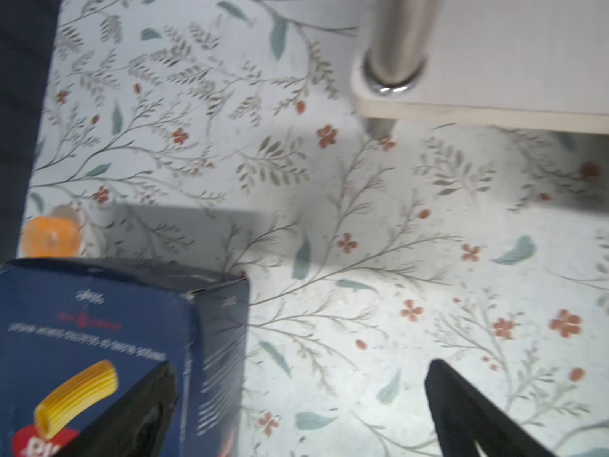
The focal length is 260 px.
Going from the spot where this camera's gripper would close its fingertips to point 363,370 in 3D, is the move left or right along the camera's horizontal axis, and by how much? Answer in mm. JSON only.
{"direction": "right", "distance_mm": 44}

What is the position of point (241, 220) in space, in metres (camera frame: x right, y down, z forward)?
(-0.051, -0.006, 0.207)

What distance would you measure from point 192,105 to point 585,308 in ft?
1.043

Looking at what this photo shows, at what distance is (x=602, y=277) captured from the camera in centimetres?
16.5

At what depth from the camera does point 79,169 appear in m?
0.238

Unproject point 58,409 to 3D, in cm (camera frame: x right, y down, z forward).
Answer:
(-13.8, 9.5, 14.1)

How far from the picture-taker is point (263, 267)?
20.2 centimetres

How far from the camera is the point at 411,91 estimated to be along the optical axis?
0.128 m

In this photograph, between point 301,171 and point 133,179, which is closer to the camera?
point 301,171

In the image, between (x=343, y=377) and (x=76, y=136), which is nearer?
(x=343, y=377)

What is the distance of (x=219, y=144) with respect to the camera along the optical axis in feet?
0.704

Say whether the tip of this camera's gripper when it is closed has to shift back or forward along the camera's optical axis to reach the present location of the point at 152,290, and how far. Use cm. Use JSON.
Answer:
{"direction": "forward", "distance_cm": 3.8}

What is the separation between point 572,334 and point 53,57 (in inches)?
19.14

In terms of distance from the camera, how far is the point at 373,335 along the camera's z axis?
0.607 feet

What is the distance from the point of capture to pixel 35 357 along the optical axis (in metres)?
0.145

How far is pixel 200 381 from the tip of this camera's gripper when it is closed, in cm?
7.3

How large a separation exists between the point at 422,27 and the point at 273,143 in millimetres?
130

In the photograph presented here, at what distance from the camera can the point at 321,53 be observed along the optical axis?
204mm

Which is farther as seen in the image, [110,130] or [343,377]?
[110,130]

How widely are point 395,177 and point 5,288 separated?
0.846 ft

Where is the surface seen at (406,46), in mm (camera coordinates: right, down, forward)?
(42, -71, 106)

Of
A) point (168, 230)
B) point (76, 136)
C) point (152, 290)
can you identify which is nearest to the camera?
point (152, 290)

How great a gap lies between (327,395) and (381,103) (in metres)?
0.185

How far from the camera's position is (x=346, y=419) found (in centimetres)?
18.5

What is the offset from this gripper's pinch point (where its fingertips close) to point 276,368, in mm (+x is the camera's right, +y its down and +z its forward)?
(-20, 50, 100)

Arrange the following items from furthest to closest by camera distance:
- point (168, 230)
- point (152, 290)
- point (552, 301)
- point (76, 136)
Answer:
point (76, 136) > point (168, 230) > point (552, 301) > point (152, 290)
